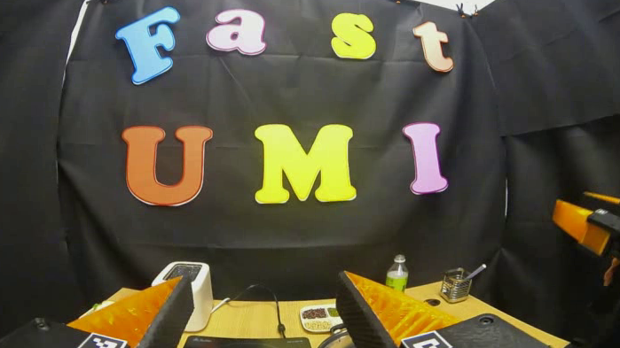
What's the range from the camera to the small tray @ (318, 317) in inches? 27.0
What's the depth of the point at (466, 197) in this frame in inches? 37.7
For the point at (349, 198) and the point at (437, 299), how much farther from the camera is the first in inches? 8.5
